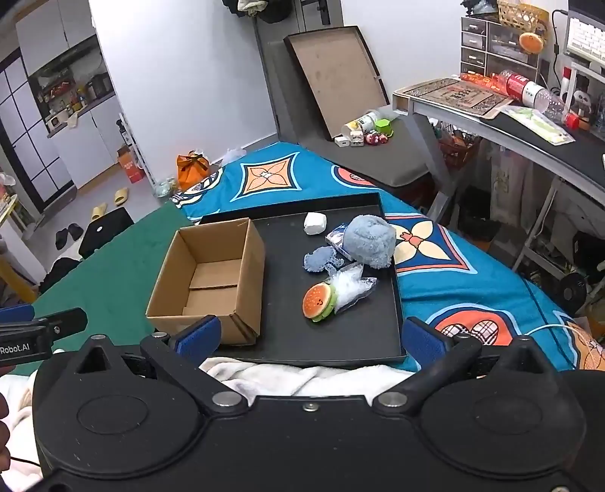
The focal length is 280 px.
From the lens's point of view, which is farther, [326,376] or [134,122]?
[134,122]

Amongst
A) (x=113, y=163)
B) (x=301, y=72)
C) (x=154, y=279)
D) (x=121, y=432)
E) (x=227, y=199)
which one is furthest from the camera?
(x=113, y=163)

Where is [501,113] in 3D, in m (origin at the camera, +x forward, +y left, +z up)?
(0.379, -0.345, 0.246)

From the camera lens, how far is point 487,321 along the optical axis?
379mm

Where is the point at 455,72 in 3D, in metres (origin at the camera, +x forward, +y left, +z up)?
(0.709, -0.479, 0.588)

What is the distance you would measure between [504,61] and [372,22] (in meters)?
0.601

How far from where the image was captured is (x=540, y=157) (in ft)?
1.011

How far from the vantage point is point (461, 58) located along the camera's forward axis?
0.545 meters

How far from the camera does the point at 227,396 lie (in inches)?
2.21

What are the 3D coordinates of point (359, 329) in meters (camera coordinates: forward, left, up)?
(0.421, -0.075, -0.124)

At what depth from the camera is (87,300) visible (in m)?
0.564

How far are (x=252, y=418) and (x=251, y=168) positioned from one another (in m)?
0.833

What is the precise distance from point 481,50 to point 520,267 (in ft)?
2.252

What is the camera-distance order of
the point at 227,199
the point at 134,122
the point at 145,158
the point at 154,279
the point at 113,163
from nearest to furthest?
the point at 154,279, the point at 227,199, the point at 134,122, the point at 145,158, the point at 113,163

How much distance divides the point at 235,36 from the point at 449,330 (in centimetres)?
183.8

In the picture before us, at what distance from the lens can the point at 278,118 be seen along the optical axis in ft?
6.022

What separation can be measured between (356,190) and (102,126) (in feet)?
8.711

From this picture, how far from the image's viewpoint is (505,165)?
0.618 meters

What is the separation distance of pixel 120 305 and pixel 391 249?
595 mm

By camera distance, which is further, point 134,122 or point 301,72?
point 134,122

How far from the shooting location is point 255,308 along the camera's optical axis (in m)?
0.425

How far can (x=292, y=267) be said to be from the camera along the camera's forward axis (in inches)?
20.83

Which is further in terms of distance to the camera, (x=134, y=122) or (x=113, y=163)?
(x=113, y=163)
